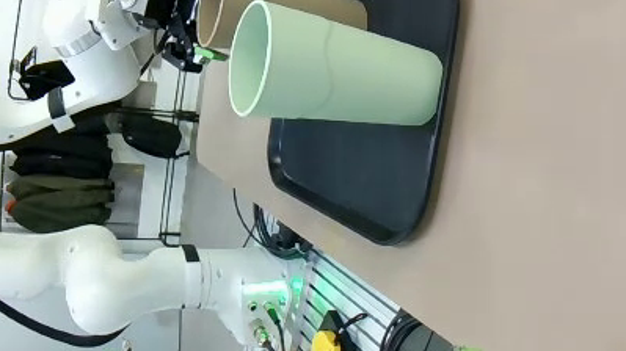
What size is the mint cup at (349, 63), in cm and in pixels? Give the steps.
Physical size: about 17.4 cm
Edge pixels: (229, 57), (442, 68)
Size in pixels = sqrt((442 - 229)^2 + (68 - 57)^2) = 213 px
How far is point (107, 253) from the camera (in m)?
0.901
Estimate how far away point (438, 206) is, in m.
0.451
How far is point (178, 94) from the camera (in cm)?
426.6
